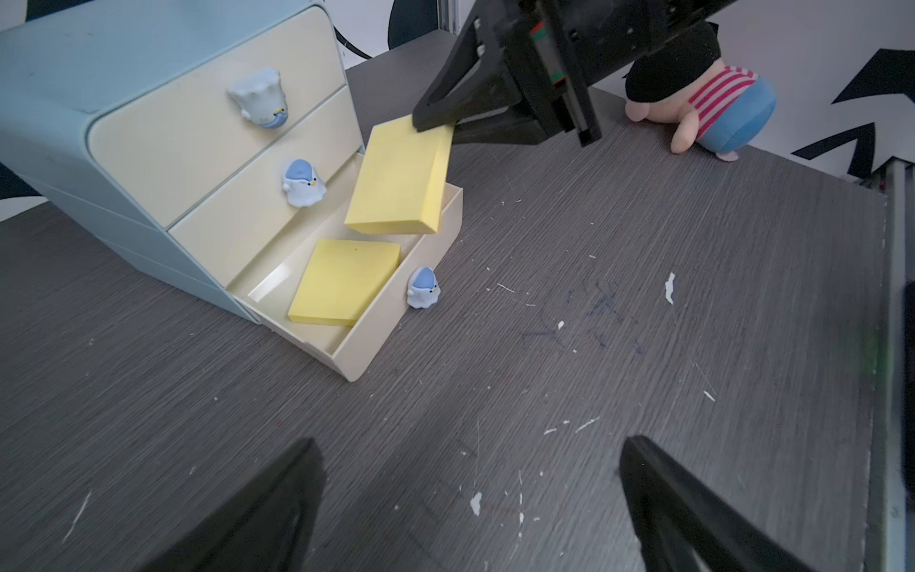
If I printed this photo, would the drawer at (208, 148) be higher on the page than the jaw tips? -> yes
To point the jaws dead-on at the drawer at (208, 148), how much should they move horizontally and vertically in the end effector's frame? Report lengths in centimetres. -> left by 15 / up by 7
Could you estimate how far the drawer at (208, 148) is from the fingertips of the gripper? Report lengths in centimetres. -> 21
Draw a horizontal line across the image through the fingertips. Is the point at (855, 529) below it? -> yes
